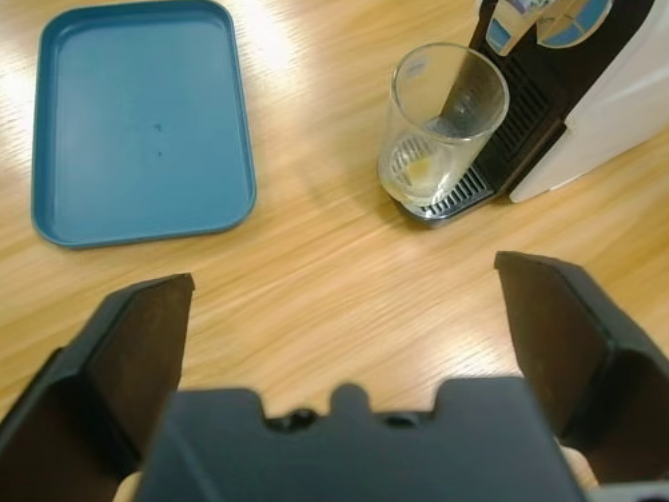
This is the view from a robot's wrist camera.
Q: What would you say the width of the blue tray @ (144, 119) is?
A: I'd say 17.0 cm.
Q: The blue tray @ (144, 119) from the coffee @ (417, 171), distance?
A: Looks like 23.8 cm.
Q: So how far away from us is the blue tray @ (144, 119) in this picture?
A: 33.5 cm from the camera.
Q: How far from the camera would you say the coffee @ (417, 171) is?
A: It's roughly 26.5 cm from the lens.
